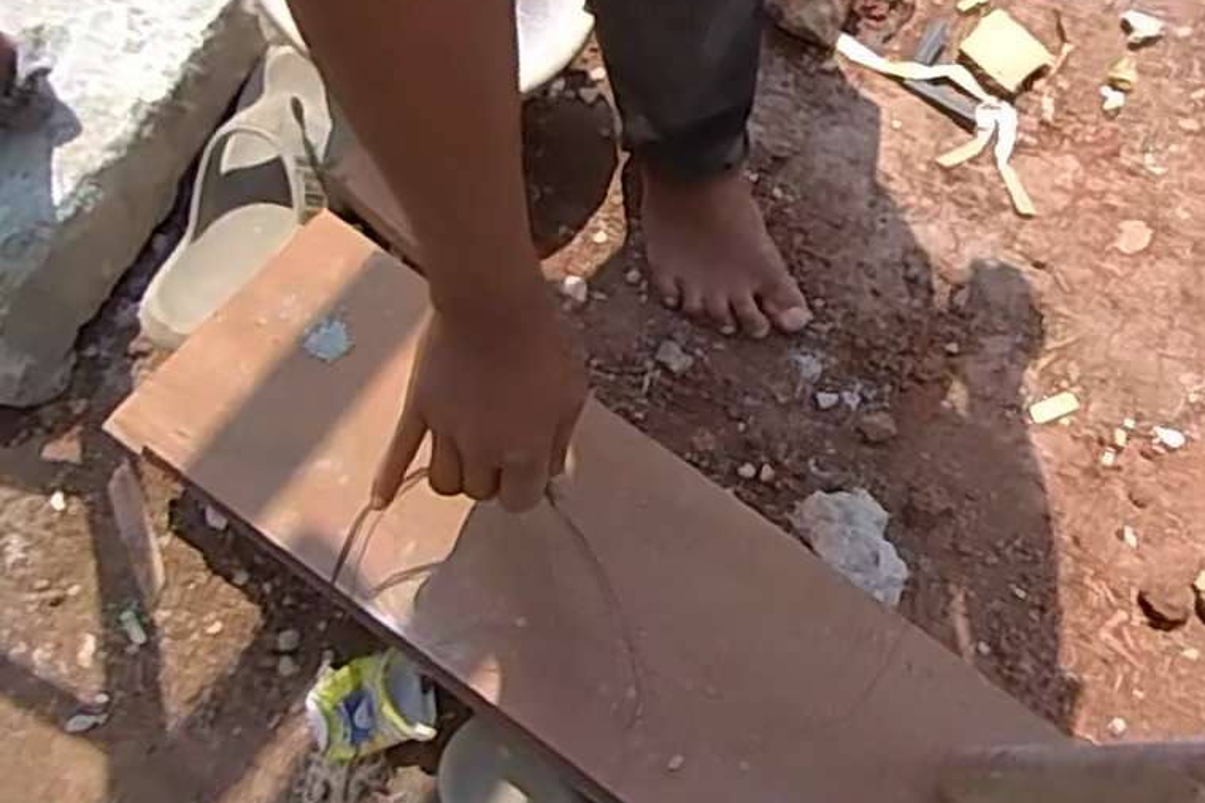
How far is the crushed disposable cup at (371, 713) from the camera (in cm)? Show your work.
Edges: (308, 724), (433, 687)
Actual span ≈ 9.3 cm
Span in the image = sqrt((433 - 308)^2 + (724 - 687)^2) = 130 px
Focal length ≈ 1040 px
Depth = focal length * actual span / span in the image = 1040 * 9.3 / 130 = 74.4 cm
